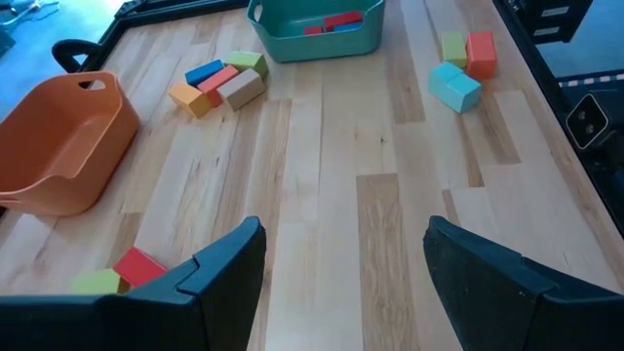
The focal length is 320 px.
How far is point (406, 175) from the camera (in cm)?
35.9
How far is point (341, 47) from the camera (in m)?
0.483
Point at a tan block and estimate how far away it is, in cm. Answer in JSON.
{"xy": [244, 88], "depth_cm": 46.0}
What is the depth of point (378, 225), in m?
0.330
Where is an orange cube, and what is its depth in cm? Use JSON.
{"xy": [480, 44], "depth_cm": 41.3}
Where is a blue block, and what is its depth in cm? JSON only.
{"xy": [205, 71], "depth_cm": 49.3}
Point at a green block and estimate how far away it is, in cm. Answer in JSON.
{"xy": [244, 59], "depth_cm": 49.4}
